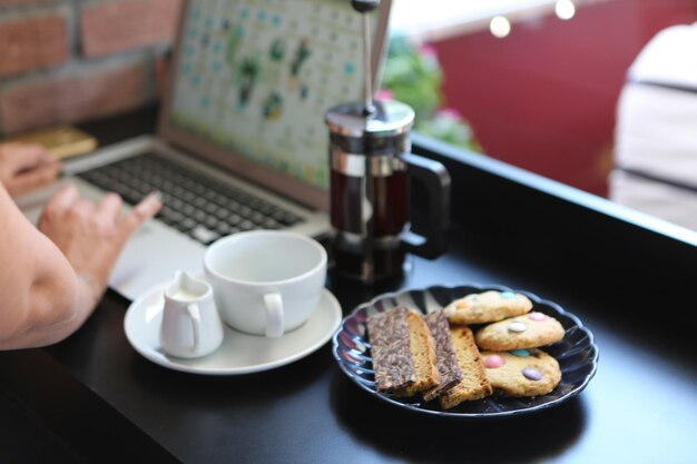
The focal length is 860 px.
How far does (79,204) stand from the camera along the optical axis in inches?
38.6

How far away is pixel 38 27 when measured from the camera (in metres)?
1.38

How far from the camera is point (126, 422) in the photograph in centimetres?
76

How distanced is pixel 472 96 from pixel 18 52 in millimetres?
1229

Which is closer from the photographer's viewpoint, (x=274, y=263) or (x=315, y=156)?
(x=274, y=263)

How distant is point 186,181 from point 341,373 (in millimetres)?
491

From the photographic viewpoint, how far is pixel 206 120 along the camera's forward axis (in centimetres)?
127

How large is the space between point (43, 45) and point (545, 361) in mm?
1019

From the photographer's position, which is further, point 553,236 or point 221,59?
point 221,59

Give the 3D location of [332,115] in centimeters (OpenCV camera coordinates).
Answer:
(-2, -13, 93)

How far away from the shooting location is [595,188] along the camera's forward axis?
1.90 m

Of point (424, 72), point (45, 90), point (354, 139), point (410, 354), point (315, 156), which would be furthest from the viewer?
point (424, 72)

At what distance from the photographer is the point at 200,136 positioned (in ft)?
4.22

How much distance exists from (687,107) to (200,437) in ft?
3.64

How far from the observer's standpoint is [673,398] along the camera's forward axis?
0.77 m

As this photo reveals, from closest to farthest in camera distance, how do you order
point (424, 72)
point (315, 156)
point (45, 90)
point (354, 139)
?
point (354, 139)
point (315, 156)
point (45, 90)
point (424, 72)

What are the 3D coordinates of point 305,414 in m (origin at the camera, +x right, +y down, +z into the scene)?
(-0.04, 0.16, 0.76)

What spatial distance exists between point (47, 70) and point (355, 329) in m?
0.86

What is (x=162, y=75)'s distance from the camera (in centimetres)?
157

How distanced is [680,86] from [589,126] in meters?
0.57

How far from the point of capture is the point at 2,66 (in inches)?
53.7

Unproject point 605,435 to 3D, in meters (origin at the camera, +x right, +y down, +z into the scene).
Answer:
(0.22, 0.17, 0.72)

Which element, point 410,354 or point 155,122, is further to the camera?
point 155,122
